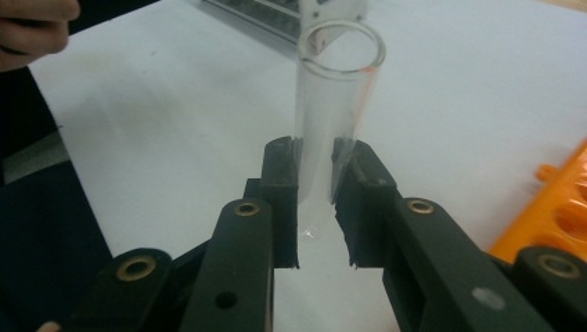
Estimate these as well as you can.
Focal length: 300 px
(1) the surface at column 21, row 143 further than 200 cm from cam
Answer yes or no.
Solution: no
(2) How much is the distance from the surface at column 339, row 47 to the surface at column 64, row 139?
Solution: 32.7 cm
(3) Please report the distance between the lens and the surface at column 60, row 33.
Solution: 22.2 cm
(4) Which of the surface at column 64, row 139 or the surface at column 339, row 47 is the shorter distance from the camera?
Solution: the surface at column 339, row 47
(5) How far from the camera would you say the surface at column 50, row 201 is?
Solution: 30.4 cm
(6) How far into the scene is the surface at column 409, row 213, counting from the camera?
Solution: 7.2 cm
